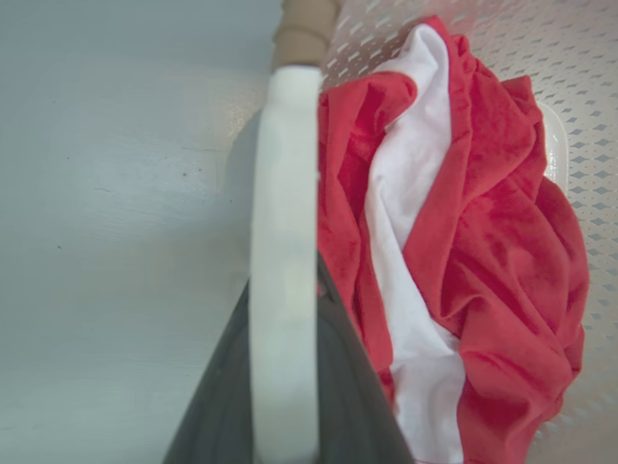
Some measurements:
| the surface at (568,185) vs the surface at (434,123) closest | the surface at (434,123) |
| real distance the surface at (446,313) to the surface at (580,193) | 174 mm |
| the surface at (580,193) camera distance | 227 mm |
| nearest pick (the surface at (424,231), the surface at (573,141)) | the surface at (424,231) |
| the surface at (446,313) z distance from camera | 131 mm |
